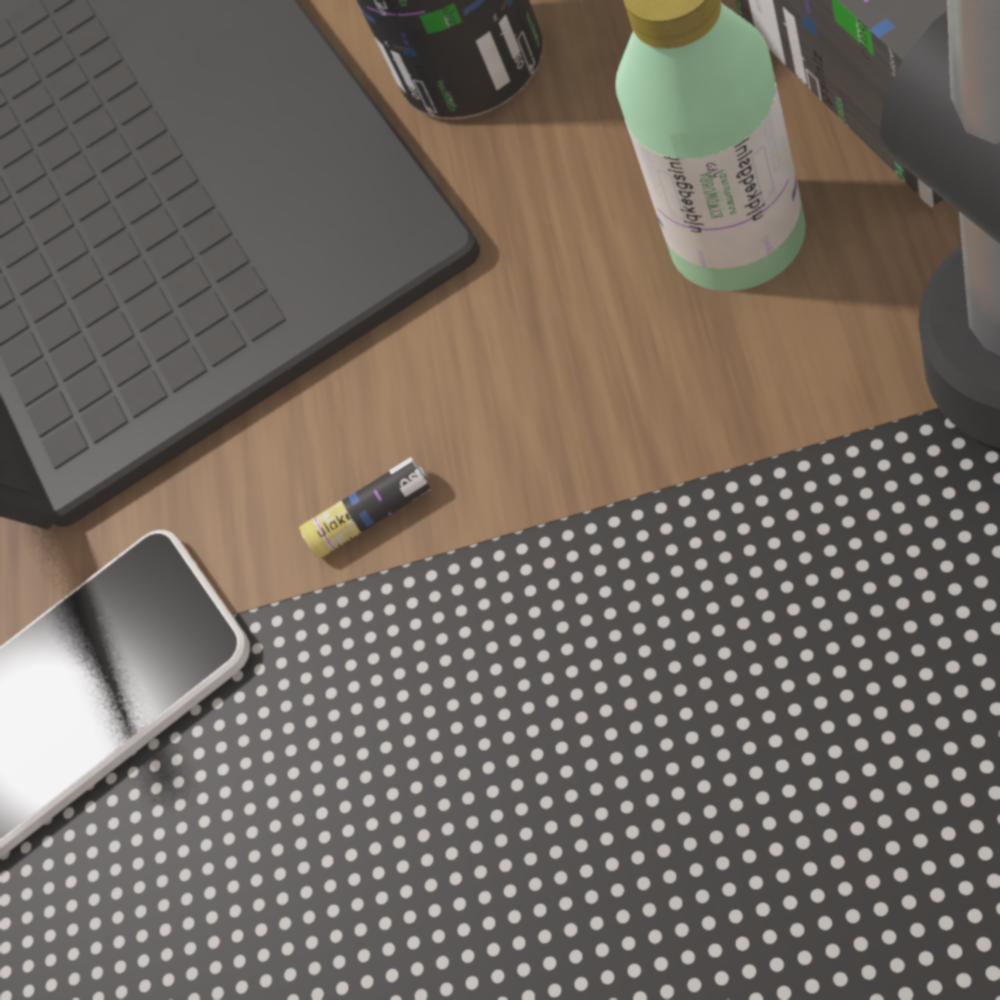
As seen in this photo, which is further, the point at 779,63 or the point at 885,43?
the point at 779,63

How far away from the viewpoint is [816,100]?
67.2 centimetres

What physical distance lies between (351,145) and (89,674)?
0.250 m

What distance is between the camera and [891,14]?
0.582 m

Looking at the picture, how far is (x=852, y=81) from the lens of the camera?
24.70 inches

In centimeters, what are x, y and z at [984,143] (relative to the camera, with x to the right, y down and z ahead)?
(13.4, -9.9, 46.5)

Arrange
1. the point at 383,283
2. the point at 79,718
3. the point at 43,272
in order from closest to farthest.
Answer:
the point at 79,718 < the point at 383,283 < the point at 43,272

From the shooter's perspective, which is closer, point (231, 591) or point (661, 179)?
point (661, 179)

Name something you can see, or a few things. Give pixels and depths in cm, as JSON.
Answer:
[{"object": "bottle", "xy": [711, 141], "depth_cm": 56.6}]

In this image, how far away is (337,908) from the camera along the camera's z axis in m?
0.569

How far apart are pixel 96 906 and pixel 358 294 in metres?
0.256

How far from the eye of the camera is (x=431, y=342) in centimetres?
67.0

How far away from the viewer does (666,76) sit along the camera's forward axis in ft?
1.814

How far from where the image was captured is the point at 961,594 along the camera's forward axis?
0.558 metres

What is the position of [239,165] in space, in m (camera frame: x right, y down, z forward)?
(-0.113, -0.146, 0.731)

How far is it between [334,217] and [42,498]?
0.166m

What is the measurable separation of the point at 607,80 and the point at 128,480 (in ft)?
0.854

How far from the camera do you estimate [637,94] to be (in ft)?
1.853
